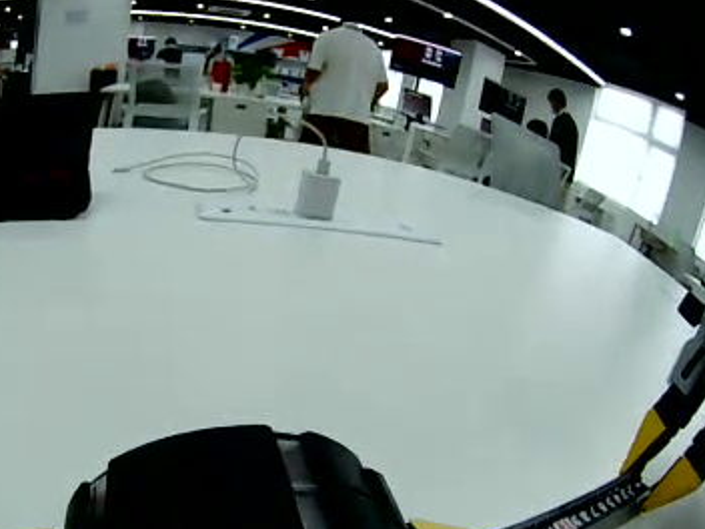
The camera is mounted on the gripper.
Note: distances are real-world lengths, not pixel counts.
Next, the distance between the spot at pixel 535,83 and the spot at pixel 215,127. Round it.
I'd say 5.68 m.
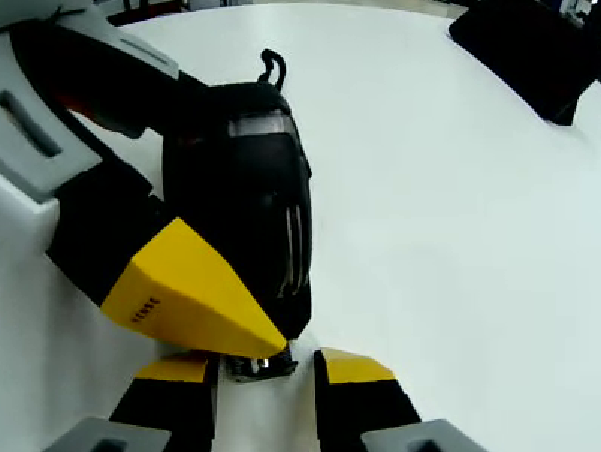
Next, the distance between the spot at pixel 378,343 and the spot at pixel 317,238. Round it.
I'd say 0.06 m.
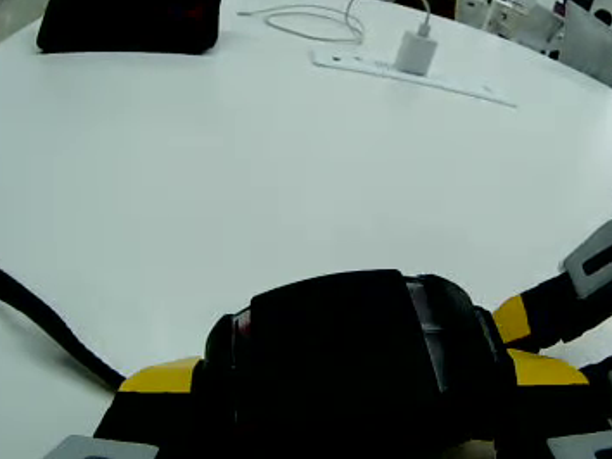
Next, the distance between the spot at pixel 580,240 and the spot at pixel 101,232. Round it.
I'd say 0.34 m.
